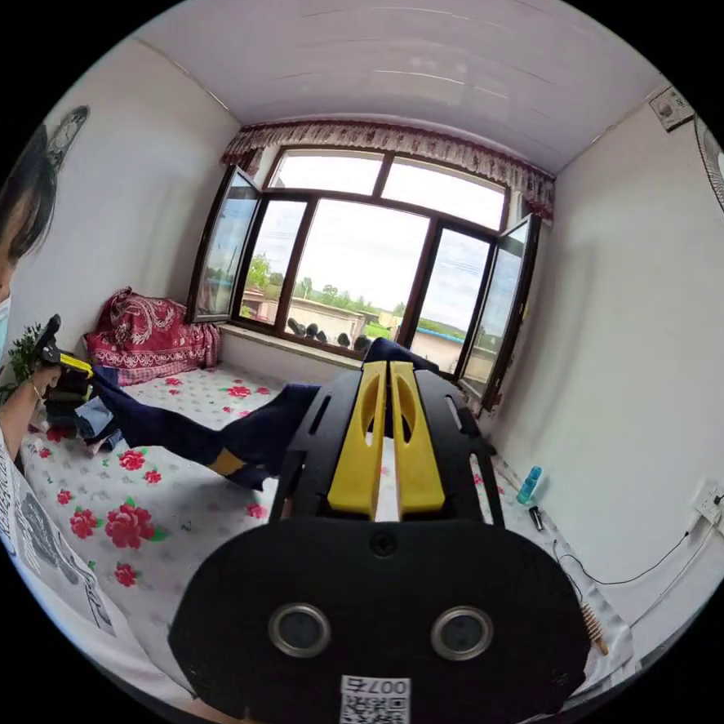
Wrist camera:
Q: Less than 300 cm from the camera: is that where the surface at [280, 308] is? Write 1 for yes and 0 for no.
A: 1
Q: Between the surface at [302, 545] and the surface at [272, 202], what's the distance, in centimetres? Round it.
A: Around 268 cm, point to point.
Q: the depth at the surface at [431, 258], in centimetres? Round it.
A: Close to 192 cm.
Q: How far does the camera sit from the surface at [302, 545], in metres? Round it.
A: I'd estimate 0.04 m.
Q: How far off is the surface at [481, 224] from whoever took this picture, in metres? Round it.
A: About 1.82 m.
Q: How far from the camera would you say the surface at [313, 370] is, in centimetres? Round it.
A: The surface at [313, 370] sits about 194 cm away.
